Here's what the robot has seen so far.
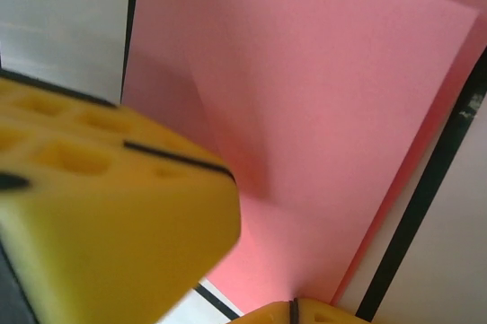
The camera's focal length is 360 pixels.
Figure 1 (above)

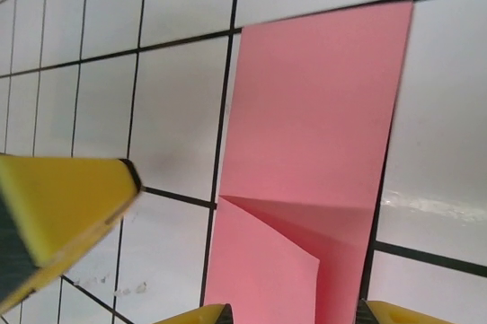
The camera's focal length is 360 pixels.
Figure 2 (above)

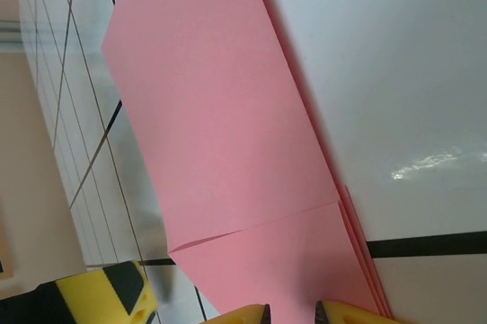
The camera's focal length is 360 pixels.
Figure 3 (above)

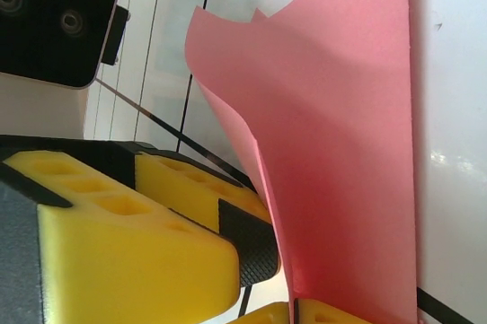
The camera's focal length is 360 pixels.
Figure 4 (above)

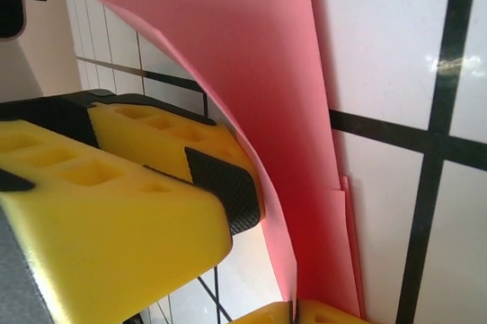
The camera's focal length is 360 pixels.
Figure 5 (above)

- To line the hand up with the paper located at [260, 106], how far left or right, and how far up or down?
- Move 0.008 m to the left and 0.053 m up to align with the paper located at [260, 106].
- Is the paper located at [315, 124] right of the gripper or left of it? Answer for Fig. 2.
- right
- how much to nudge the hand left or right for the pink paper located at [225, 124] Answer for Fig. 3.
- 0.022 m to the left, approximately.
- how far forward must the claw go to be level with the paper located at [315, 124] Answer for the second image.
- Looks like 0.094 m.
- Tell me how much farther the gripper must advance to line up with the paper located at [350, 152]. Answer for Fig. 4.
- Something like 0.022 m.
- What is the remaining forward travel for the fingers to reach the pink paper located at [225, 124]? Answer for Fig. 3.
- Looks like 0.043 m.
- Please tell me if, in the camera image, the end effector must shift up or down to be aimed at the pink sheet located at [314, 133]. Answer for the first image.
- That's a move up.
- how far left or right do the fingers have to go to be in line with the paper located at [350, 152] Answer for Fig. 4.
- 0.015 m to the right.
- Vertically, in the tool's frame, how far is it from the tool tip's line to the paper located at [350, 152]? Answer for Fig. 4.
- Jog 0.039 m up.
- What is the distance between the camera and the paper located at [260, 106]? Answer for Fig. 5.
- It's roughly 0.082 m from the lens.
